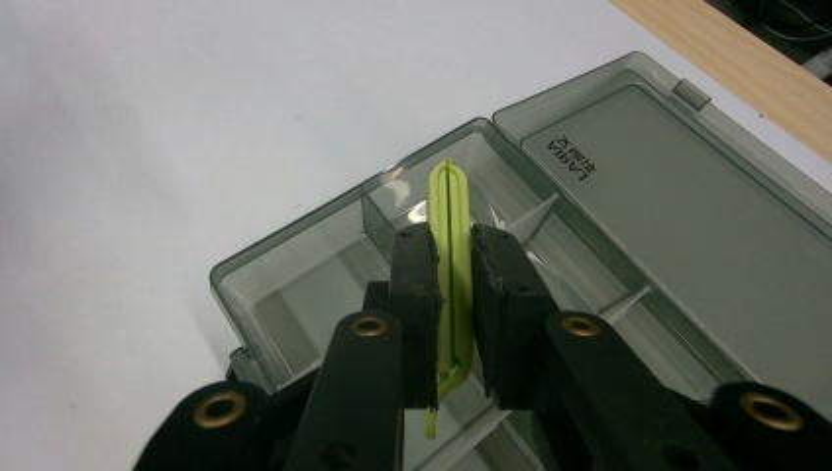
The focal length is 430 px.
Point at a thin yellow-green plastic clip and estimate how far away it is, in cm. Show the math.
Location: (448, 210)
Edge pixels: (445, 159), (458, 385)
Size in pixels = sqrt((458 - 445)^2 + (385 - 159)^2) = 226 px
Physical size: about 4.8 cm
Distance from the camera = focal length * physical size / size in pixels = 430 * 4.8 / 226 = 9.1 cm
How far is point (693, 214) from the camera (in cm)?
21.4
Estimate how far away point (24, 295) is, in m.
0.182
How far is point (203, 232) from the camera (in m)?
0.200
